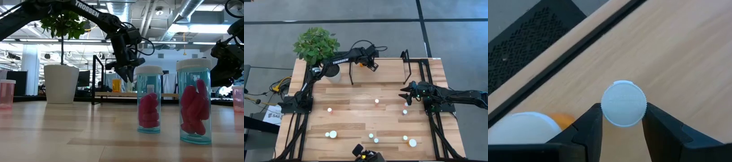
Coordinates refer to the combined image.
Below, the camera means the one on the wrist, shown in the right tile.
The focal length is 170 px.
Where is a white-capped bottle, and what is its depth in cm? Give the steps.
Location: (623, 103)
Edges: (607, 88), (640, 120)
Size in pixels = √((640 - 607)² + (120 - 88)²) = 46 px
Physical size ≈ 2.5 cm
Depth = focal length × physical size / size in pixels = 170 × 2.5 / 46 = 9.2 cm
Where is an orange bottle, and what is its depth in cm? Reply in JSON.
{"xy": [563, 121], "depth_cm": 13.3}
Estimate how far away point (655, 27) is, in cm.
16.7
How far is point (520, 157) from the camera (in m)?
0.036
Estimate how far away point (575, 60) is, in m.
0.166
